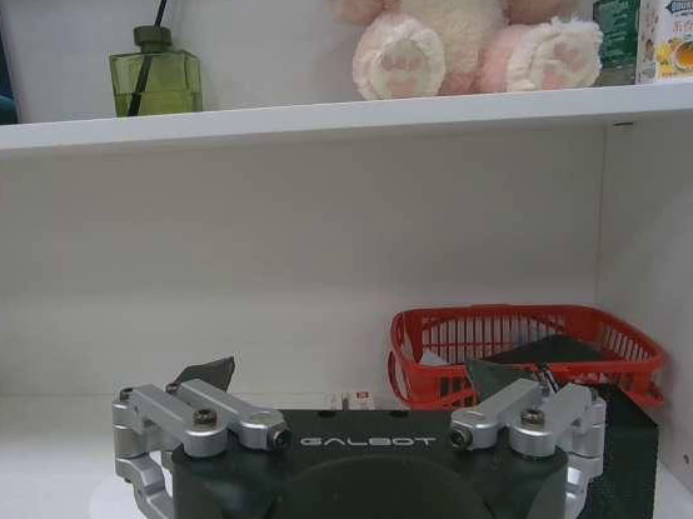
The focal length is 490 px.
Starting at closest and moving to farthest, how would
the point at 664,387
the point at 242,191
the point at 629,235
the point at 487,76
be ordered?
1. the point at 487,76
2. the point at 664,387
3. the point at 629,235
4. the point at 242,191

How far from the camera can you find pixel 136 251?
624 mm

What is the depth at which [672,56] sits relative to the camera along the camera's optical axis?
372 mm

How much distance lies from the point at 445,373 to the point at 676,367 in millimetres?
212

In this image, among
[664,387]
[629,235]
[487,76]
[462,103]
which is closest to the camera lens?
[462,103]

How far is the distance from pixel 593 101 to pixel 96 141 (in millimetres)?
359

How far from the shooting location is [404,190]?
23.41 inches

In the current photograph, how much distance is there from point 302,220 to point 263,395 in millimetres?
240

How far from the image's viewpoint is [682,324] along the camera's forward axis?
0.446 metres

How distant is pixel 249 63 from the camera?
22.49 inches

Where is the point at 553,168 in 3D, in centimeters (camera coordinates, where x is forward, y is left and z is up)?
(58.4, -24.4, 10.8)

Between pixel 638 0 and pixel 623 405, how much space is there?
0.331m

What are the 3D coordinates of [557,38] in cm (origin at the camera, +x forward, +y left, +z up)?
(36.9, -15.8, 16.6)

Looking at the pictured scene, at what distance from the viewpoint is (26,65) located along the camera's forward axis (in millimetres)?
576

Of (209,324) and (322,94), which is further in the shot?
(209,324)

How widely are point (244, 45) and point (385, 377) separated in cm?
44.7

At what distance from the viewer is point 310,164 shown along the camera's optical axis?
1.943 ft

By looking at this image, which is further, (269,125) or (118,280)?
(118,280)

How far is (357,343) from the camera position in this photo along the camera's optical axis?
2.086ft

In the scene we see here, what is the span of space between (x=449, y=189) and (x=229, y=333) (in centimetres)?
33.5

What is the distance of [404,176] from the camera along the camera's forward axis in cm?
59.1

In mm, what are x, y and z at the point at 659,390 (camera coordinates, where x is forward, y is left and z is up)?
(469, -294, -124)

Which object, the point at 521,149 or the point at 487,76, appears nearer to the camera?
the point at 487,76
